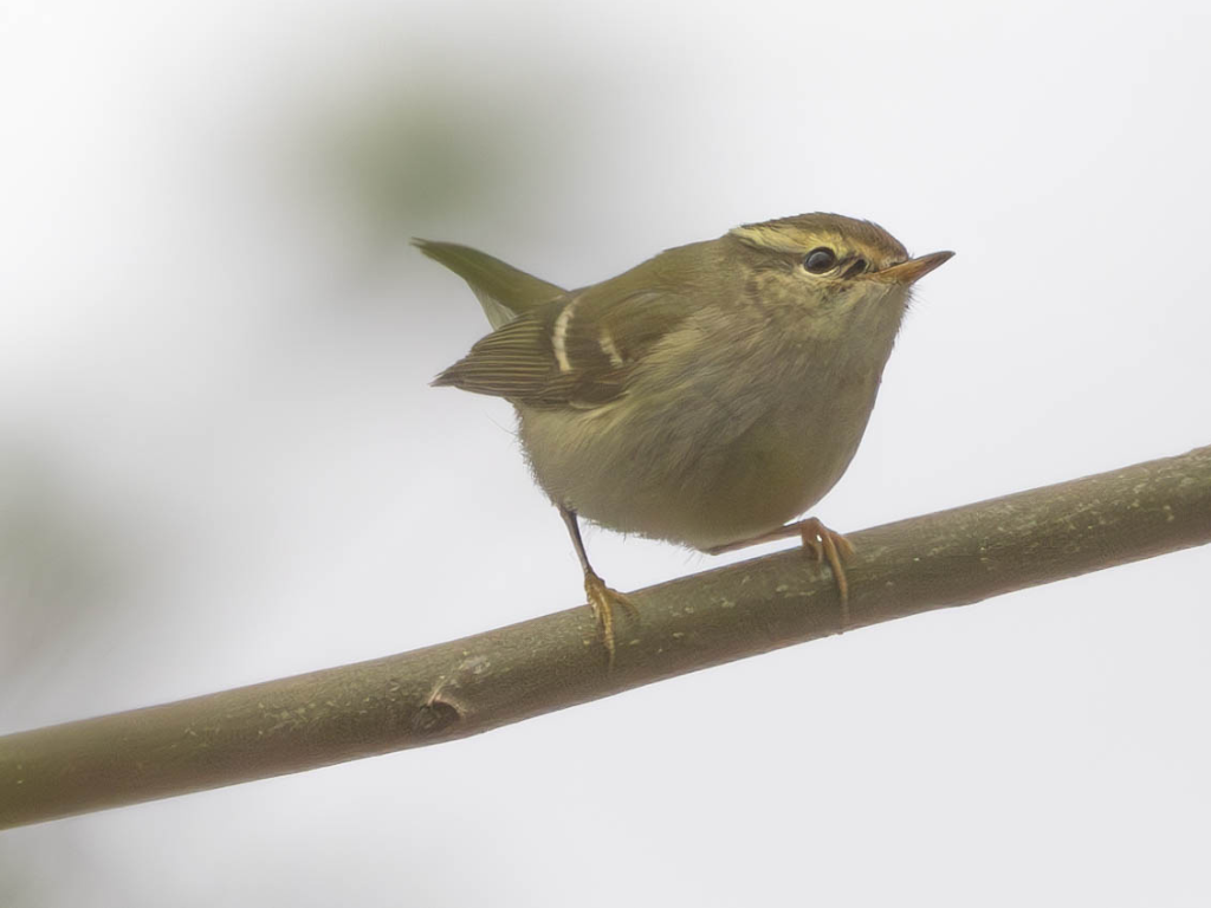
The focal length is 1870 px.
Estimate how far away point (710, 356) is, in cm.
28.0
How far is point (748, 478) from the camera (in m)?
0.274
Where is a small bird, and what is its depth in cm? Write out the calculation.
Position in the image: (697, 381)
Opposite edges: (435, 384), (951, 253)
Apparent size = sqrt((951 - 435)^2 + (384 - 253)^2) = 532 px
Actual size ≈ 8.0 cm
Distance from the camera = focal length * actual size / apparent size = 1870 * 8.0 / 532 = 28.1 cm
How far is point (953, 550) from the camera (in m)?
0.255
